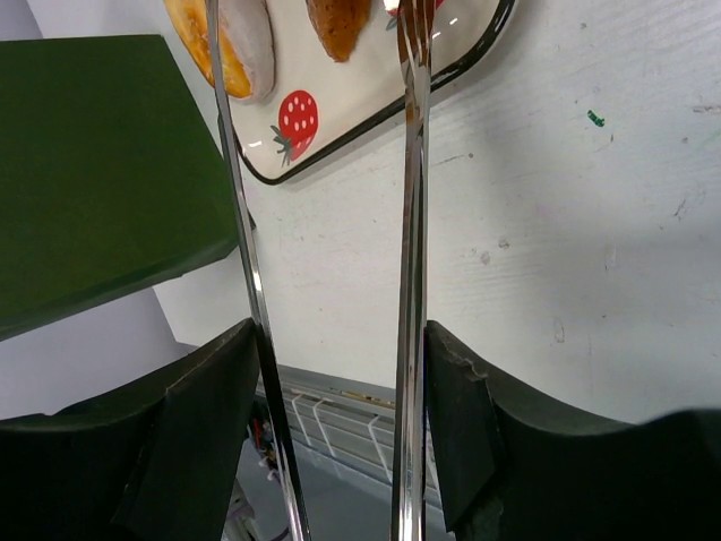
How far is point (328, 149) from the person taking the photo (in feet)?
0.97

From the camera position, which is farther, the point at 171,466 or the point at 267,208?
the point at 267,208

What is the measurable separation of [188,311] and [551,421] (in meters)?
0.72

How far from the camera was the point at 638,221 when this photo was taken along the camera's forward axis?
17.7 cm

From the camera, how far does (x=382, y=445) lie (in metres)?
0.41

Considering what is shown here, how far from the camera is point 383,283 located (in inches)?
12.39

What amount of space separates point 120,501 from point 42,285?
1.080 feet

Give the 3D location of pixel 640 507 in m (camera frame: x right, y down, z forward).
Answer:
(0.026, 0.022, 0.040)

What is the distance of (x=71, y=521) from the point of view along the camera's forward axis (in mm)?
56

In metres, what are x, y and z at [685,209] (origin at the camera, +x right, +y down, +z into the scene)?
(0.121, -0.023, 0.164)

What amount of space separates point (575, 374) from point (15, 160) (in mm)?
408

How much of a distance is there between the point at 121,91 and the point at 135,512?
0.42 metres

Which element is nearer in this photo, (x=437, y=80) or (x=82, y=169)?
(x=437, y=80)

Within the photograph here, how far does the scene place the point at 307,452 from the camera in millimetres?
545

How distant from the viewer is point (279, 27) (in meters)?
0.29

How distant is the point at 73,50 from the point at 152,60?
6.3 centimetres

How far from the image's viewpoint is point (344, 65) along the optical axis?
0.26 meters

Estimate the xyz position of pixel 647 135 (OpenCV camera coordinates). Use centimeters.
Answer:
(10.7, -5.0, 16.4)

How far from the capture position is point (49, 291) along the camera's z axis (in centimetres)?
32.4

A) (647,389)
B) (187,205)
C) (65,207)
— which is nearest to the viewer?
(647,389)

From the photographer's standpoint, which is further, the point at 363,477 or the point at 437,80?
the point at 363,477

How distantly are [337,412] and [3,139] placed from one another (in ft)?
1.20

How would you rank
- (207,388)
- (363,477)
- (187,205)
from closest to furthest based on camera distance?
(207,388)
(187,205)
(363,477)
